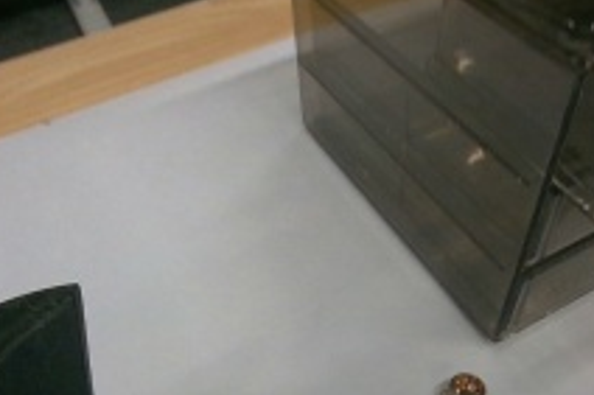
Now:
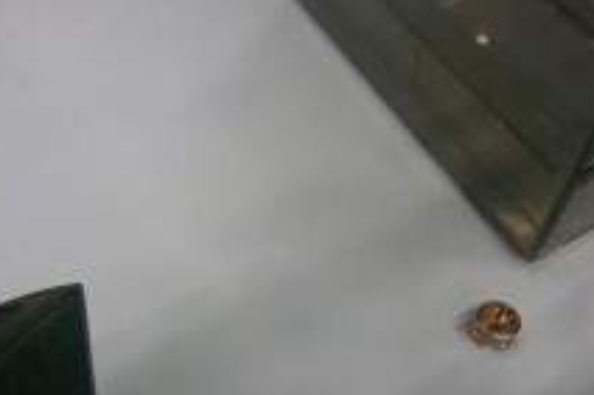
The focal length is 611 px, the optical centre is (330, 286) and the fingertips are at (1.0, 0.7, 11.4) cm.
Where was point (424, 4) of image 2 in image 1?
[402, 140]
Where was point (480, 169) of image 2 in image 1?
[454, 267]
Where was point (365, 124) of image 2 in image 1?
[362, 231]
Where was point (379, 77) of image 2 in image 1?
[373, 193]
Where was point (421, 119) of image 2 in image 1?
[408, 227]
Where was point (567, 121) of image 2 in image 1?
[508, 233]
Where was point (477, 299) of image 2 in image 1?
[451, 372]
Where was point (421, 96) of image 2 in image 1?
[408, 209]
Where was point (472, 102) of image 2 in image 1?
[442, 216]
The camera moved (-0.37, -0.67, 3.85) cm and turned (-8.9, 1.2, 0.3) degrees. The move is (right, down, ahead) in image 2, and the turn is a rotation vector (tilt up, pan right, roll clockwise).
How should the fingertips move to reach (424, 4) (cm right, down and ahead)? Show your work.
Match in image 1: (402, 140)
Lens distortion: small
Corrected for the turn = (402, 140) rotated by (8.9, -1.2, -0.3) degrees = (391, 35)
Shift in x = 391 − 424 = -33 px
Pixels from centre = 391 − 330 = 61 px
Depth = (focal length × move right − pixels from centre × move ahead) ÷ shift = (611 × (-0.37) − 61 × 3.85) ÷ (-33) = (-226.07 − 234.85) ÷ (-33) = -460.92 ÷ (-33) = 14.0 cm
Right of the camera = (x − centre x) × depth ÷ focal length = (424 − 330) × 14.0 ÷ 611 = 2.2 cm
Down from the camera = (y − centre y) × depth ÷ focal length = (4 − 286) × 14.0 ÷ 611 = -6.5 cm
Offset = (right, down, depth) − fingertips = (2.2, -6.5, 14.0) − (1.0, 0.7, 11.4) = (1.2, -7.2, 2.6) cm
If I closed now, would that point be between the fingertips? no
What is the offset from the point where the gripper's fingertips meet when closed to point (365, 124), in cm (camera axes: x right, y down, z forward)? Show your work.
Match in image 1: (362, 231)
Lens distortion: small
Corrected for the turn = (362, 231) rotated by (8.9, -1.2, -0.3) degrees = (349, 133)
Shift in x = 349 − 365 = -16 px
Pixels from centre = 349 − 330 = 19 px
Depth = (focal length × move right − pixels from centre × move ahead) ÷ shift = (611 × (-0.37) − 19 × 3.85) ÷ (-16) = (-226.07 − 73.15) ÷ (-16) = -299.22 ÷ (-16) = 18.7 cm
Right of the camera = (x − centre x) × depth ÷ focal length = (365 − 330) × 18.7 ÷ 611 = 1.1 cm
Down from the camera = (y − centre y) × depth ÷ focal length = (124 − 286) × 18.7 ÷ 611 = -5.0 cm
Offset = (right, down, depth) − fingertips = (1.1, -5.0, 18.7) − (1.0, 0.7, 11.4) = (0.1, -5.7, 7.3) cm
If I closed now, would that point be between the fingertips? no
